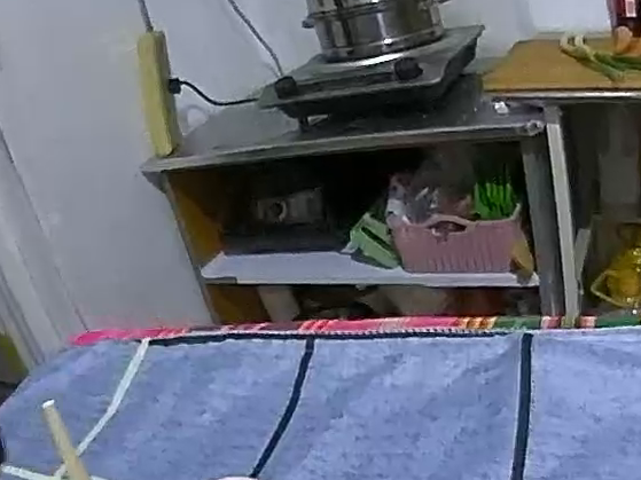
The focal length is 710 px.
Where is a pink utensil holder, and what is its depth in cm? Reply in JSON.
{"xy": [440, 243], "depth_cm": 115.3}
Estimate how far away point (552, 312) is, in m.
1.13
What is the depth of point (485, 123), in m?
0.98
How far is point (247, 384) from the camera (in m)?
0.51
